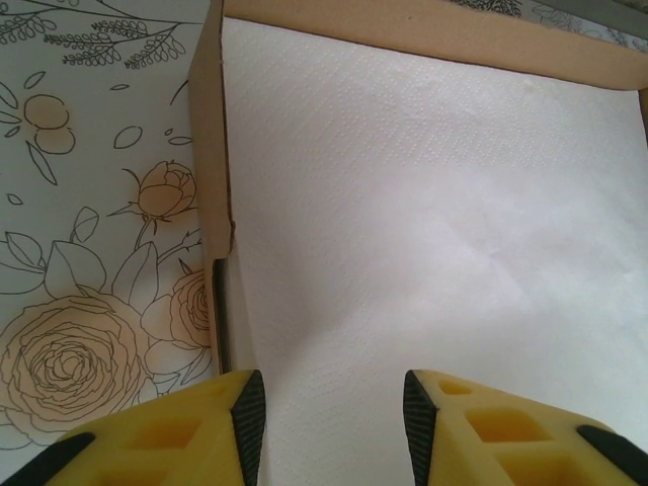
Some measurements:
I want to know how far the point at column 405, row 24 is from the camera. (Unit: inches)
4.5 in
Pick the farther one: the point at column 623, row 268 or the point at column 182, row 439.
the point at column 623, row 268
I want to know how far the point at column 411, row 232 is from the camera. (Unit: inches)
4.8 in
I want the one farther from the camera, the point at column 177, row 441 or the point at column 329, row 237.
the point at column 329, row 237
